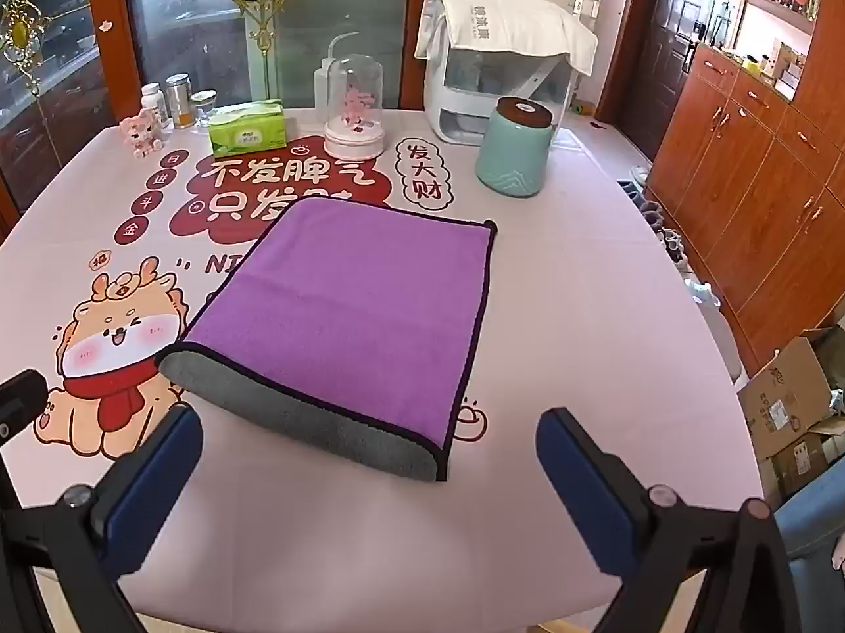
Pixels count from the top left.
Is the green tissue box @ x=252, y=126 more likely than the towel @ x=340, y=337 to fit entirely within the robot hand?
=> Yes.
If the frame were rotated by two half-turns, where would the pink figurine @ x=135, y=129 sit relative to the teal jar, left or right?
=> Left.
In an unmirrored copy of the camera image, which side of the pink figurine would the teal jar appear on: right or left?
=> Right.
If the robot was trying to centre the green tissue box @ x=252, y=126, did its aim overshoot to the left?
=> No.
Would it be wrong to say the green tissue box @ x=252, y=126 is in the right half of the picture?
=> Yes.
